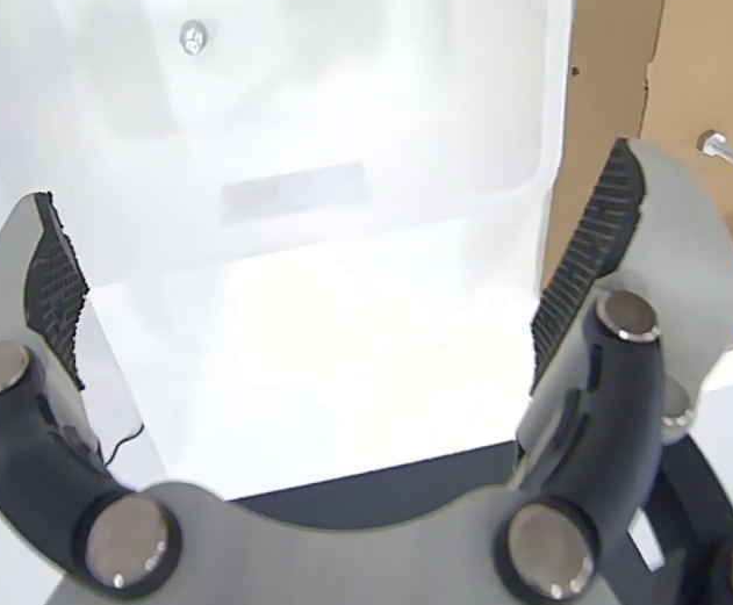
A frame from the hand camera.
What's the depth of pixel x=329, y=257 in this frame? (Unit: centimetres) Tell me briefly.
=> Looking through the camera, pixel x=329, y=257 is about 33.5 cm away.
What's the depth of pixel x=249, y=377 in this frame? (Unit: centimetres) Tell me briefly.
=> Looking through the camera, pixel x=249, y=377 is about 39.0 cm away.
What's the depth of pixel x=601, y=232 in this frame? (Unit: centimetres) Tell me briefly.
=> Looking through the camera, pixel x=601, y=232 is about 10.0 cm away.
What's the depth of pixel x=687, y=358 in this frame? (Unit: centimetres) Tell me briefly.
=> Looking through the camera, pixel x=687, y=358 is about 8.7 cm away.
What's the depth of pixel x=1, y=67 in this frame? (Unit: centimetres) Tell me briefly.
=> Looking through the camera, pixel x=1, y=67 is about 22.6 cm away.
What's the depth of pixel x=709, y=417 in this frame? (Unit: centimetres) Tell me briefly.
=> Looking through the camera, pixel x=709, y=417 is about 208.4 cm away.
